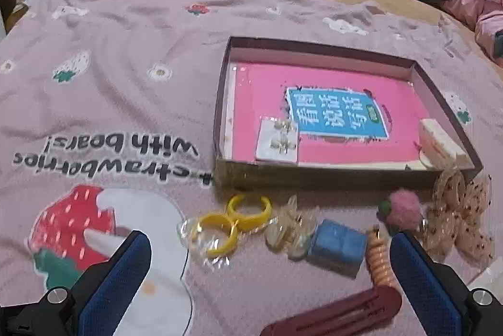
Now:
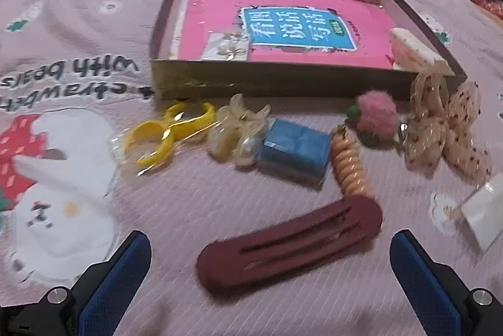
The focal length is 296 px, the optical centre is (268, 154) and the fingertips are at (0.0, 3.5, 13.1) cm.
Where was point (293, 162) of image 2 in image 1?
[337, 258]
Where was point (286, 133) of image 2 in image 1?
[333, 233]
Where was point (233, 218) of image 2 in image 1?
[288, 302]
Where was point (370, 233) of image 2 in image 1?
[391, 314]
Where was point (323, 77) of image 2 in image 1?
[362, 178]
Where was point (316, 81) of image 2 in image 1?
[356, 181]
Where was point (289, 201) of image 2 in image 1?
[331, 288]
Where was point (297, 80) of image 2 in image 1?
[341, 180]
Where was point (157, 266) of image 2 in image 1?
out of view
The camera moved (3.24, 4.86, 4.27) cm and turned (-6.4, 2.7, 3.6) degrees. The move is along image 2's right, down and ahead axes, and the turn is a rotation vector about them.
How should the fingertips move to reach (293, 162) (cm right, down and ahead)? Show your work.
Same point in image 1: (337, 258)
Lens distortion: too large to triangulate
Depth by eye ≈ 18.5 cm
Right of the camera = (x - centre x) · depth / focal length = (293 - 268) · 18.5 / 296 = 1.6 cm
Down from the camera = (y - centre y) · depth / focal length = (162 - 154) · 18.5 / 296 = 0.5 cm
From the fingertips = (right, down, depth) - fingertips = (1.6, 0.5, 18.5) - (0.0, 3.5, 13.1) = (1.6, -3.0, 5.4) cm
If I closed now, would that point be between the fingertips? no
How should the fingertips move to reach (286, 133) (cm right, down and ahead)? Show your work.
Same point in image 1: (333, 233)
Lens distortion: too large to triangulate
Depth by eye ≈ 19.2 cm
Right of the camera = (x - centre x) · depth / focal length = (286 - 268) · 19.2 / 296 = 1.2 cm
Down from the camera = (y - centre y) · depth / focal length = (133 - 154) · 19.2 / 296 = -1.4 cm
From the fingertips = (right, down, depth) - fingertips = (1.2, -1.4, 19.2) - (0.0, 3.5, 13.1) = (1.2, -4.9, 6.1) cm
If I closed now, would that point be between the fingertips? no
